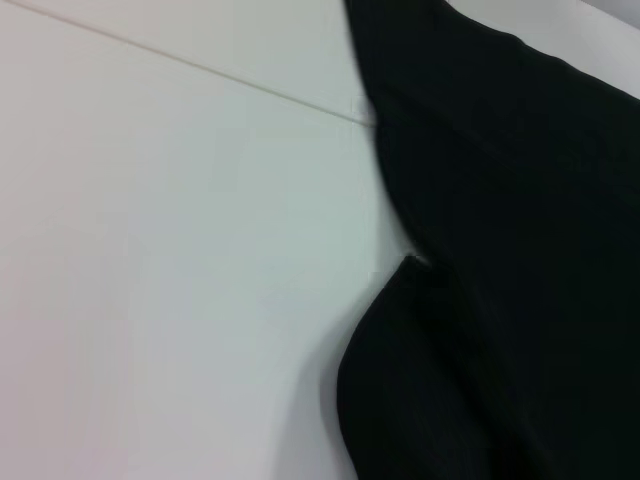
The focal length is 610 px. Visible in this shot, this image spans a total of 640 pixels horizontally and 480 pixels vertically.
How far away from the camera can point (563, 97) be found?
0.621 m

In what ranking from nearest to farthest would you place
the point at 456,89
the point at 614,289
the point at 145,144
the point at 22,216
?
the point at 22,216, the point at 145,144, the point at 614,289, the point at 456,89

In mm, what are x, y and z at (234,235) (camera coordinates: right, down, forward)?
(-39, -4, 303)

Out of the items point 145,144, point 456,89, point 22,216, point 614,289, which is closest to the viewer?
point 22,216

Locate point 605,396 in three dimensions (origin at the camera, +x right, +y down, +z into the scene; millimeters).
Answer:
(158, 83, 333)

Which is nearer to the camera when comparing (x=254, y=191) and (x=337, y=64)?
(x=254, y=191)

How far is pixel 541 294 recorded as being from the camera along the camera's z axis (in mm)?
371

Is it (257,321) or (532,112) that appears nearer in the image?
(257,321)

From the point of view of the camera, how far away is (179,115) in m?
0.345

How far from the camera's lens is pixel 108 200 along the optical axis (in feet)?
0.932

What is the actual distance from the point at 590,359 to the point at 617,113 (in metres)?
0.407

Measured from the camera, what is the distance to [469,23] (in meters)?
0.650

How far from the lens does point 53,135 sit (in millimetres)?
296

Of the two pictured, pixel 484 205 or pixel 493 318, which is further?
pixel 484 205

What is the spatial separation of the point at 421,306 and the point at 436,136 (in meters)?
0.177

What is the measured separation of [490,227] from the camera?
1.310ft

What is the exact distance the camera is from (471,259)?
1.202 feet

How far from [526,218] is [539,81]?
25.7cm

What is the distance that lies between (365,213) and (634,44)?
2.575 feet

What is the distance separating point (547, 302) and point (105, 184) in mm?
259

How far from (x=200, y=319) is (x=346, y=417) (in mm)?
78

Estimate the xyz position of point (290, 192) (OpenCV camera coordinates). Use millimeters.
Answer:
(-13, -29, 342)

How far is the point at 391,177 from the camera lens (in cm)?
39.7
